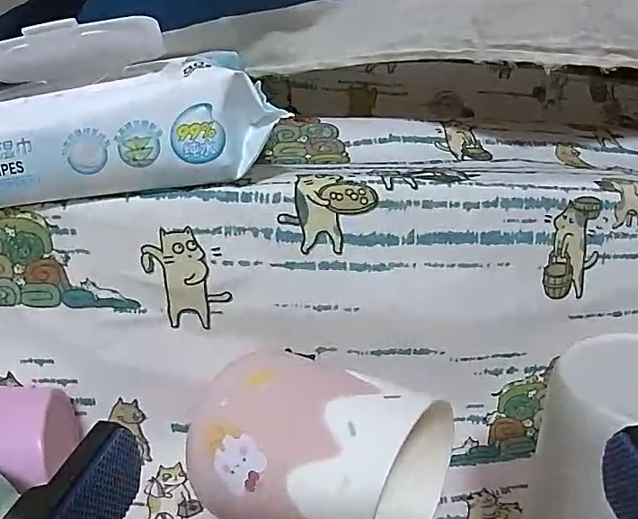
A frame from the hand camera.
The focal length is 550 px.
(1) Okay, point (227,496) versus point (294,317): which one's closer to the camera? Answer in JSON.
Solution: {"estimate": "point (227,496)"}
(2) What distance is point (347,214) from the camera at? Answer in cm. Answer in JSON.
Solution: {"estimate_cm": 25.7}
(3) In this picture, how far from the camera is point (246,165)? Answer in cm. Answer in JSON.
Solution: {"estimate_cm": 24.9}
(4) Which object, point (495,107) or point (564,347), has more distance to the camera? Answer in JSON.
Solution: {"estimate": "point (495,107)"}
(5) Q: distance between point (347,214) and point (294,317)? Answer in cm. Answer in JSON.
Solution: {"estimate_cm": 5.6}
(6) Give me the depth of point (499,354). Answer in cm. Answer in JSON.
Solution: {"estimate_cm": 28.8}
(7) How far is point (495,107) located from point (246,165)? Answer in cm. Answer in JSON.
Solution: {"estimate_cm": 24.6}
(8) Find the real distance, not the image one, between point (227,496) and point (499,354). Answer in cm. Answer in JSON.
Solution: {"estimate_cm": 16.5}
